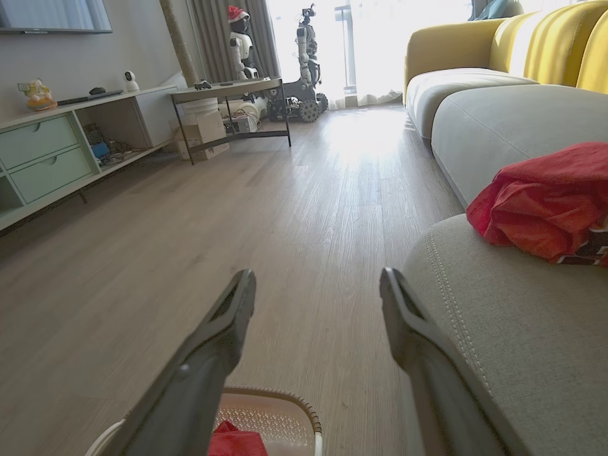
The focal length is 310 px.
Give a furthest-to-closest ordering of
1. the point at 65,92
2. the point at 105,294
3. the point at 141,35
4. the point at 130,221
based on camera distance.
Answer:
1. the point at 141,35
2. the point at 65,92
3. the point at 130,221
4. the point at 105,294

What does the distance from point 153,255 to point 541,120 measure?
1.327 meters

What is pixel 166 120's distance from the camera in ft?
7.462

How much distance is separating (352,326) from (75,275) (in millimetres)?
1052

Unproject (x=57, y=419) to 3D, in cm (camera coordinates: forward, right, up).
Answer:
(66.2, -52.0, -40.4)

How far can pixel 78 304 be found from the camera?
3.344 ft

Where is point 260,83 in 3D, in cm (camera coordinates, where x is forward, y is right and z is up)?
(204.7, -28.0, 93.2)

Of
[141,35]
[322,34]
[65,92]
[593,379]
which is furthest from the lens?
[322,34]

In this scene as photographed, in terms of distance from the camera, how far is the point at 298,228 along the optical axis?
4.113ft

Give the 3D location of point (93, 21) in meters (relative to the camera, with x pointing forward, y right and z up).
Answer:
(2.079, -1.397, 1.374)

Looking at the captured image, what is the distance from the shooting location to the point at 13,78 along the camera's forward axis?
1649mm

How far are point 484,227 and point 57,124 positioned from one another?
1.882m

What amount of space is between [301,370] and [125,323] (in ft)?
1.796

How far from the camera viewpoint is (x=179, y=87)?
2.899 m

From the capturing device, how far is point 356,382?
2.079ft

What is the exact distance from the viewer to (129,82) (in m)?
2.305

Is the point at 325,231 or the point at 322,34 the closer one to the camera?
the point at 325,231

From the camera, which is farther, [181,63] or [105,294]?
[181,63]

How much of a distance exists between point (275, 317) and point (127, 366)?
369 mm

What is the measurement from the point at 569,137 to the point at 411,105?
1.626 metres

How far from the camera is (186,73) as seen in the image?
8.999 feet

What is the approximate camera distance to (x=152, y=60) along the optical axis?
2.700m

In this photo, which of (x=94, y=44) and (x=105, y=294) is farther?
(x=94, y=44)
